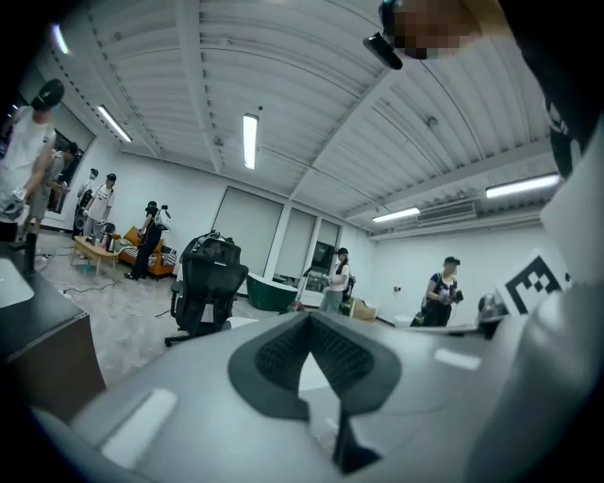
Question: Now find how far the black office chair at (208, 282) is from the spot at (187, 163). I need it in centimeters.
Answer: It's about 336.6 centimeters.

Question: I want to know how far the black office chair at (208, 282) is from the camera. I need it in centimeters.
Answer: 93.4 centimeters, roughly.

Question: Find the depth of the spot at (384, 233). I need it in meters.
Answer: 3.950 meters or so.

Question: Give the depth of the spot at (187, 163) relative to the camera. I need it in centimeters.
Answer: Maybe 253.6 centimeters.

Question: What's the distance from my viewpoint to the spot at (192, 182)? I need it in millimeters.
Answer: It's about 2753 millimeters away.

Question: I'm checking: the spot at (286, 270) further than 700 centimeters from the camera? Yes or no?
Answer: No.

